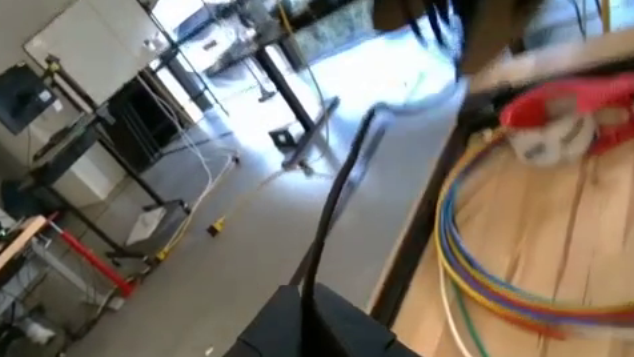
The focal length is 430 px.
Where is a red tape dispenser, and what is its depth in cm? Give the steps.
Location: (578, 115)
Endpoints: (569, 79), (586, 154)
Size in pixels = √((586 - 569)² + (154 - 79)²) = 77 px
Actual size ≈ 8.6 cm
Distance = focal length × actual size / size in pixels = 430 × 8.6 / 77 = 48.0 cm
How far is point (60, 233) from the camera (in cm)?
281.8
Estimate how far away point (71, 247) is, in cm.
300.2
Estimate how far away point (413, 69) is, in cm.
279.7
